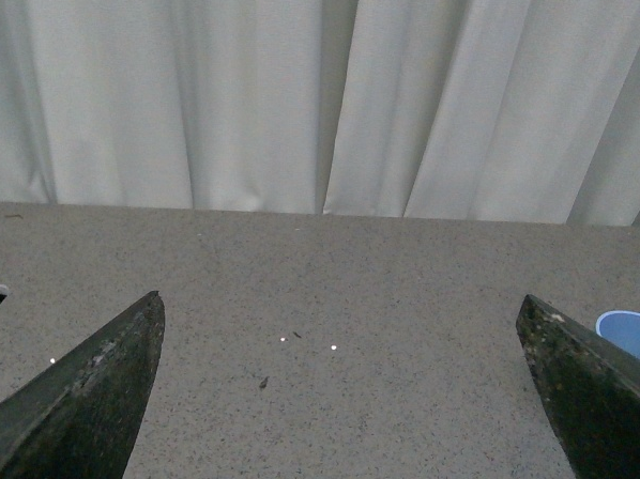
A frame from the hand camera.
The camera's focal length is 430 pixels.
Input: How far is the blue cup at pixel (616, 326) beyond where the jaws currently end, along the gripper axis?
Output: 198 millimetres
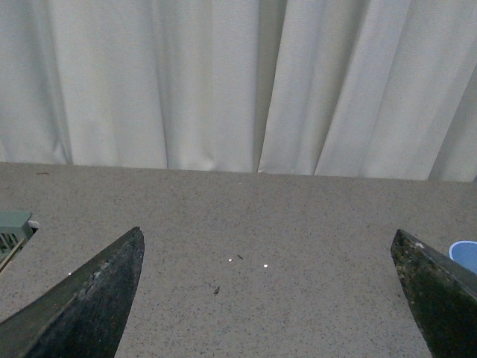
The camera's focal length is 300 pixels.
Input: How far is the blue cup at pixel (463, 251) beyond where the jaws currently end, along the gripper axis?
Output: 198 millimetres
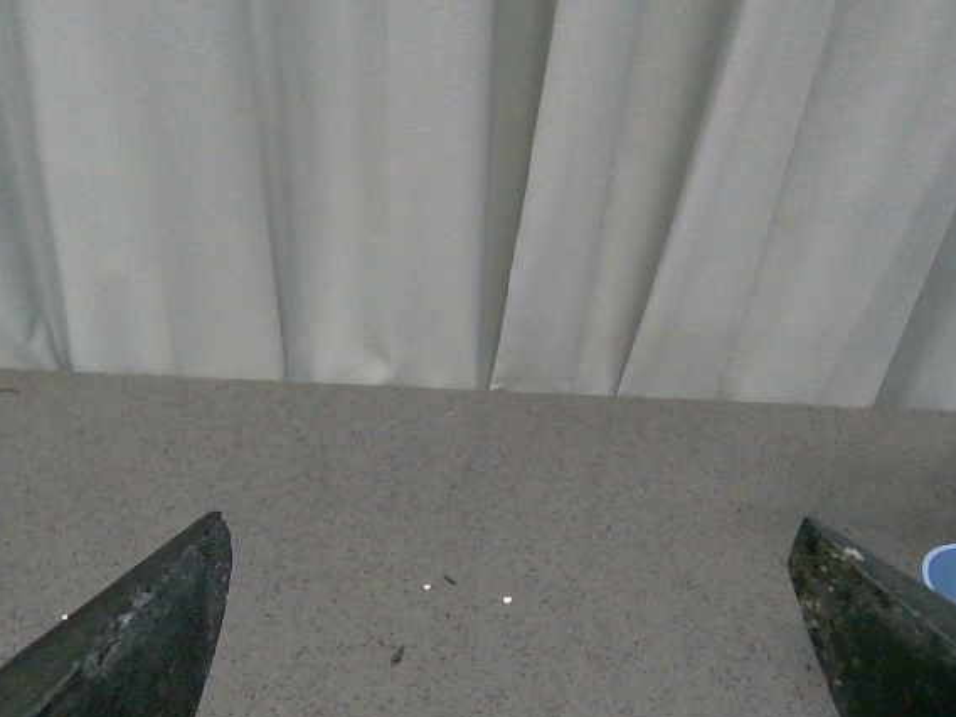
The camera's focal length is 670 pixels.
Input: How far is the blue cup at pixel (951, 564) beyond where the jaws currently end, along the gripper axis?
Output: 198 millimetres
